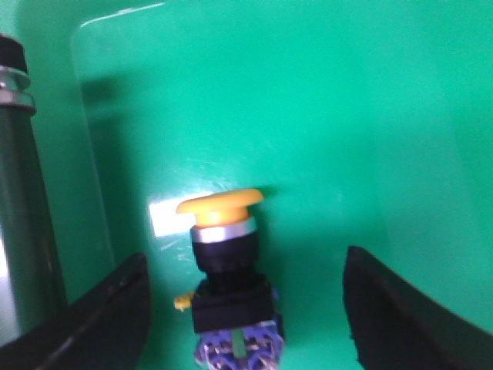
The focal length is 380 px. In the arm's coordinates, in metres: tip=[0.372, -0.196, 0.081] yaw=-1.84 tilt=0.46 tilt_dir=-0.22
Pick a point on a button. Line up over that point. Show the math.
Button: at (229, 262)
Where the gripper would land: (255, 262)
Gap right in the picture ≈ -0.010 m
Gap up in the picture ≈ 0.000 m
Picture right, in the arm's axes = (cos(yaw), sin(yaw)) = (cos(-1.84), sin(-1.84)) = (-0.266, -0.964)
Picture up, in the arm's axes = (-sin(yaw), cos(yaw)) = (0.964, -0.266)
Move = gap right × picture right + gap up × picture up = -0.010 × (-0.266, -0.964) + 0.000 × (0.964, -0.266) = (0.003, 0.010) m
Target = tip + move = (0.372, -0.196) + (0.003, 0.010) = (0.375, -0.186) m
Length of the move = √(0.003² + 0.010²) = 0.010 m
Lined up to begin with (within 0.02 m)? 0.010 < 0.02, so yes
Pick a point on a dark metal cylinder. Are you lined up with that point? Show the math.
Dark metal cylinder: at (19, 193)
Where the gripper would land: (255, 262)
Gap right in the picture ≈ -0.077 m
Gap up in the picture ≈ 0.028 m
Picture right, in the arm's axes = (cos(yaw), sin(yaw)) = (cos(-1.84), sin(-1.84)) = (-0.266, -0.964)
Picture up, in the arm's axes = (-sin(yaw), cos(yaw)) = (0.964, -0.266)
Move = gap right × picture right + gap up × picture up = -0.077 × (-0.266, -0.964) + 0.028 × (0.964, -0.266) = (0.047, 0.067) m
Target = tip + move = (0.372, -0.196) + (0.047, 0.067) = (0.419, -0.129) m
Length of the move = √(0.047² + 0.067²) = 0.082 m
Lined up (within 0.02 m)? 0.082 ≥ 0.02, so no
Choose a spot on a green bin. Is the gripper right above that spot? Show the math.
Green bin: at (347, 116)
Where the gripper would land: (255, 262)
Gap right in the picture ≈ 0.047 m
Gap up in the picture ≈ 0.068 m
Picture right, in the arm's axes = (cos(yaw), sin(yaw)) = (cos(-1.84), sin(-1.84)) = (-0.266, -0.964)
Picture up, in the arm's axes = (-sin(yaw), cos(yaw)) = (0.964, -0.266)
Move = gap right × picture right + gap up × picture up = 0.047 × (-0.266, -0.964) + 0.068 × (0.964, -0.266) = (0.053, -0.063) m
Target = tip + move = (0.372, -0.196) + (0.053, -0.063) = (0.425, -0.259) m
Length of the move = √(0.053² + (-0.063)²) = 0.082 m
Lined up (within 0.02 m)? 0.082 ≥ 0.02, so no
